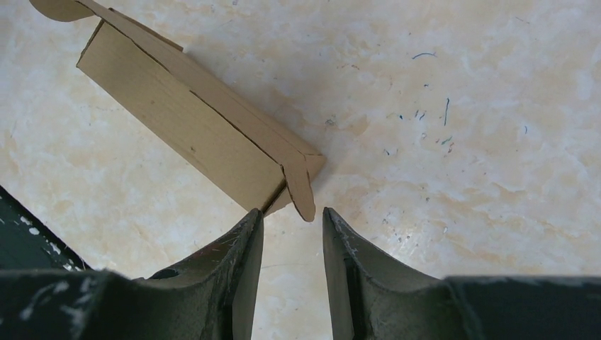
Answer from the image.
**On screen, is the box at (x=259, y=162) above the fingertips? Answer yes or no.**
Yes.

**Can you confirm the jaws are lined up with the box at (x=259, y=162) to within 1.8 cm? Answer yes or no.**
No.

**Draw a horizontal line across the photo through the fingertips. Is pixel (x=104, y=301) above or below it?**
Below.

